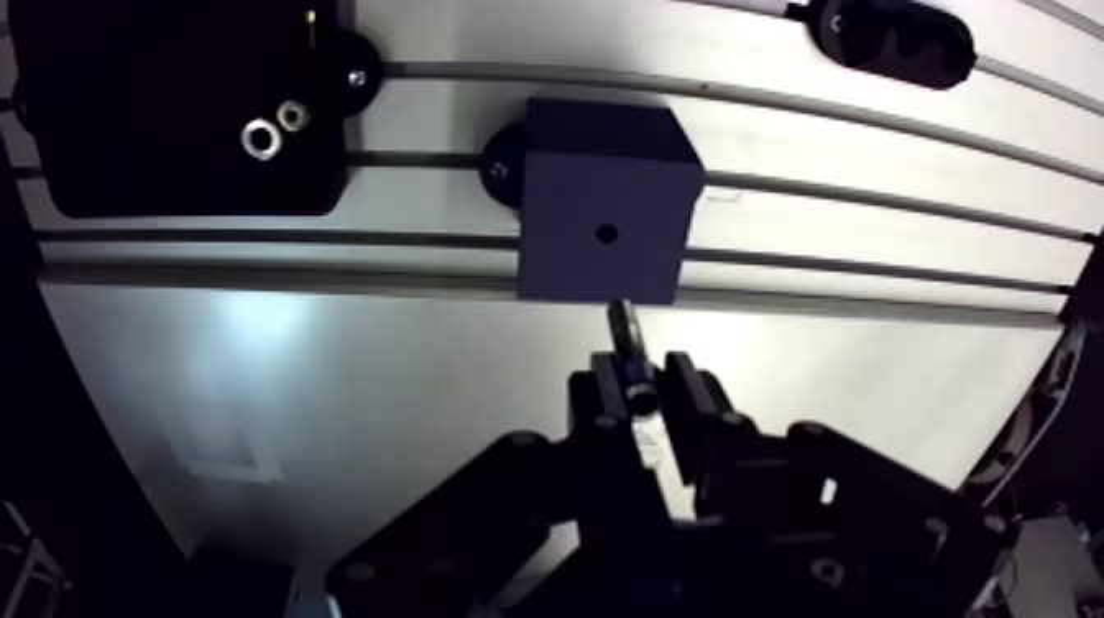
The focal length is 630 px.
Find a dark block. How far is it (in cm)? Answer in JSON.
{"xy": [615, 175], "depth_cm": 25.5}
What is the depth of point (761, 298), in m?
0.379
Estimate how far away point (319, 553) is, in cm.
55.4
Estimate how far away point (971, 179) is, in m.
0.322
